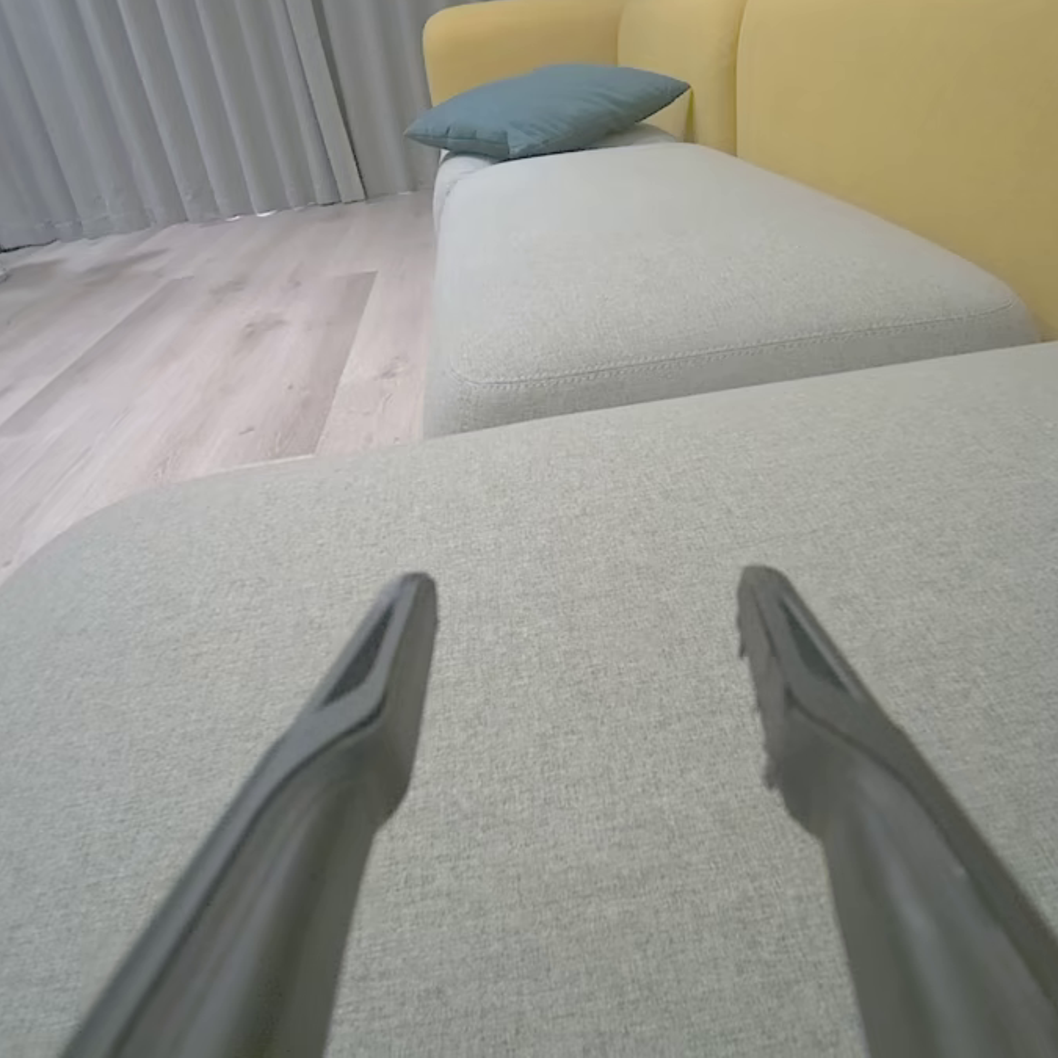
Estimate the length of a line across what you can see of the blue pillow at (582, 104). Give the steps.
Real span ~ 65.8 cm
Endpoints: (406, 133), (687, 87)
Apparent span = sqrt((687 - 406)**2 + (133 - 87)**2) = 285 px
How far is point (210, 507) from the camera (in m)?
0.44
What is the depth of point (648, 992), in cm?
19.2
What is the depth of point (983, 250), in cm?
79.8
